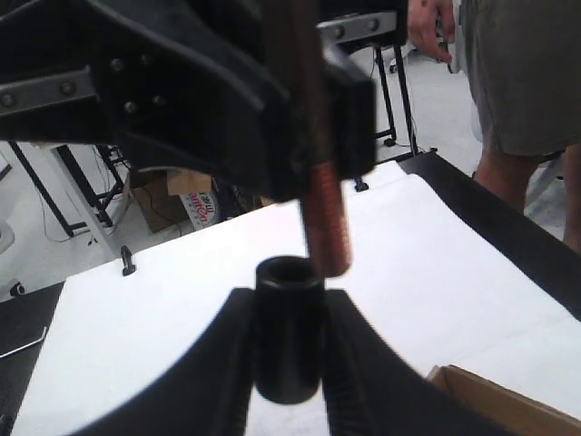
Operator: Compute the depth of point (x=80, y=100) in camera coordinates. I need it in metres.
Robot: around 0.127 m
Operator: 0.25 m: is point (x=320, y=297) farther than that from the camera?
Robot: no
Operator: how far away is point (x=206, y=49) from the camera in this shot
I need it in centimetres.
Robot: around 9.2 cm
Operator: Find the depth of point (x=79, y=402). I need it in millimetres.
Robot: around 516 mm
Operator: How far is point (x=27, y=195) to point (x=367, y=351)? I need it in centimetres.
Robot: around 390.1 cm
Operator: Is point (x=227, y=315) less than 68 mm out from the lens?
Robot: no
